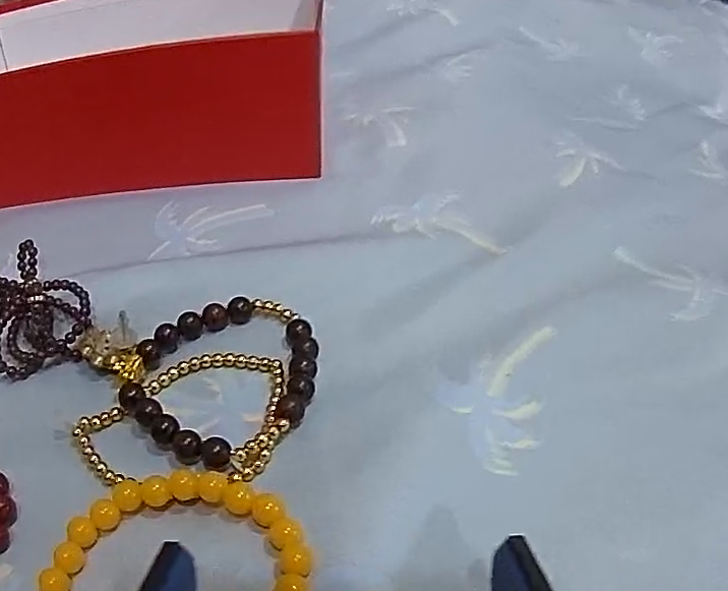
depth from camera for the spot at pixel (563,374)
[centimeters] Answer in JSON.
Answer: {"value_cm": 18.0}
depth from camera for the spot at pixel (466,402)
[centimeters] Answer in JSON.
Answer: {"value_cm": 17.1}
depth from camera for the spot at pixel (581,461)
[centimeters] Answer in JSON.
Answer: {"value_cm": 15.6}
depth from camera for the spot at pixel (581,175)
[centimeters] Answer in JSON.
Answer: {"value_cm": 27.5}
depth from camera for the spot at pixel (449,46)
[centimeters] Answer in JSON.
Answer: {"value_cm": 39.0}
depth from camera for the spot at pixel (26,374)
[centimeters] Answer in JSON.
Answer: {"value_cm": 17.8}
